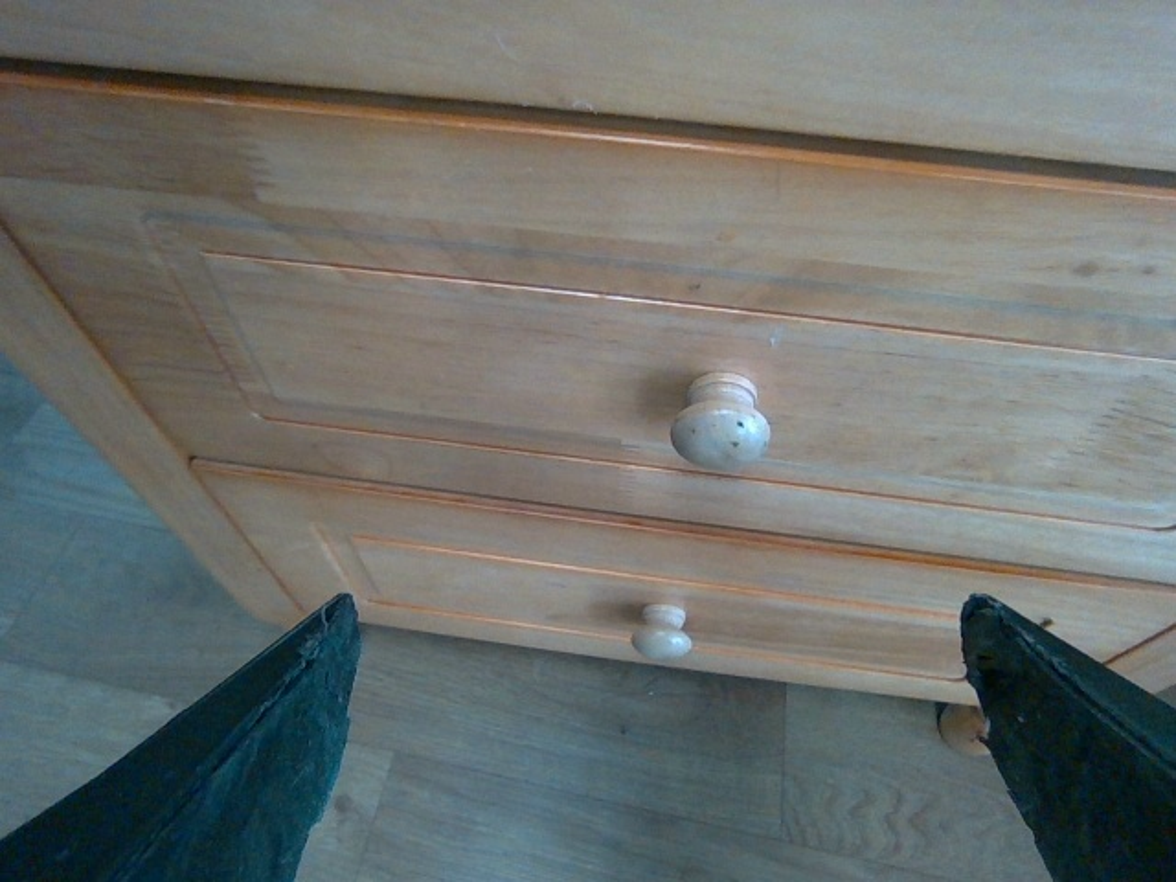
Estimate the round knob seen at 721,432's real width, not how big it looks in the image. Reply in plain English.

From the image, the width of the round knob seen at 721,432 is estimated at 22 mm.

